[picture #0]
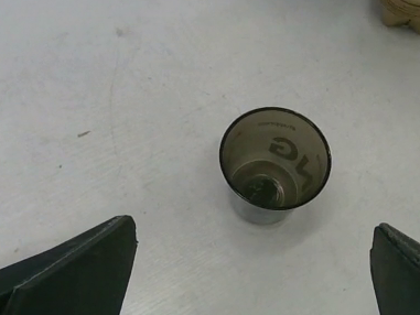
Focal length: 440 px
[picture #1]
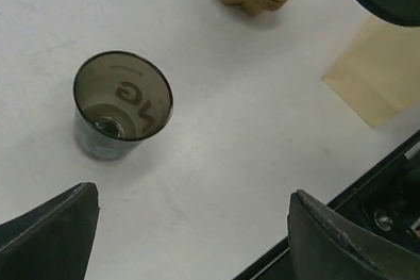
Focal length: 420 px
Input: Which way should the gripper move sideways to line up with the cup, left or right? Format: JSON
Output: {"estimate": "left"}
